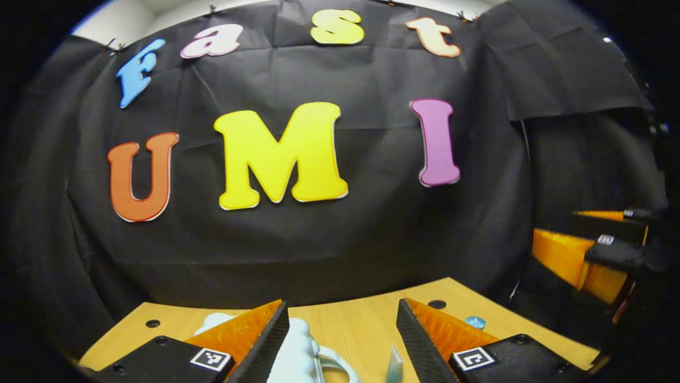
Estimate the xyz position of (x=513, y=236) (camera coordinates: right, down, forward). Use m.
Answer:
(0.568, 0.158, 0.570)

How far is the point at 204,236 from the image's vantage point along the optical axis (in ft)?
1.539

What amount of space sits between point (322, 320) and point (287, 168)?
39.5 cm

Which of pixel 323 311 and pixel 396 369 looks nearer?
pixel 396 369

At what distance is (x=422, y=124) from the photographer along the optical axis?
1.773ft

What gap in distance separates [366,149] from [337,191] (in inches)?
5.15

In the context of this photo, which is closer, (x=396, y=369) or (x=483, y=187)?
(x=396, y=369)

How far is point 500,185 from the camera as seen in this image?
0.568 metres

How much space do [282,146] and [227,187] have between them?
16.7 centimetres

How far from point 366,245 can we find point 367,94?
0.430 m

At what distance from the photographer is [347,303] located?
48.8cm

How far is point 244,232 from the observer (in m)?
0.484

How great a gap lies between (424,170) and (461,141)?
0.544 ft

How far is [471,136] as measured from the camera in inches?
22.17

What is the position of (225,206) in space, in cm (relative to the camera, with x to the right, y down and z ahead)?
(-26.6, 3.6, 48.0)

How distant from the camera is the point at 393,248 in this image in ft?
1.752

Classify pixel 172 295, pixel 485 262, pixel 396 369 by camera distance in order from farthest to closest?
pixel 485 262 > pixel 172 295 > pixel 396 369

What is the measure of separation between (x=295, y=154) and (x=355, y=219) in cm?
21.9

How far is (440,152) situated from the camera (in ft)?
1.788

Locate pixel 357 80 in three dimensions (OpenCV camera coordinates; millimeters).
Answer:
(44, -330, 528)

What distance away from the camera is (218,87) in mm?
486

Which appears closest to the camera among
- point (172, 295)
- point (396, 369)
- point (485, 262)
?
point (396, 369)

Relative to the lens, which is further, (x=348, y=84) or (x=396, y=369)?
(x=348, y=84)
